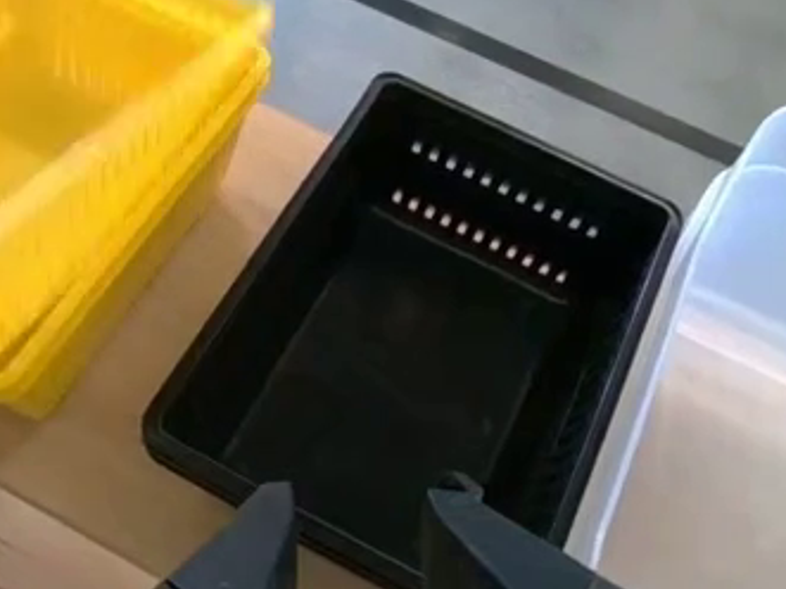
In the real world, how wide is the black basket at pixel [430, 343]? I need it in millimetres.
115 millimetres.
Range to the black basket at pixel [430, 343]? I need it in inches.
11.2 inches.
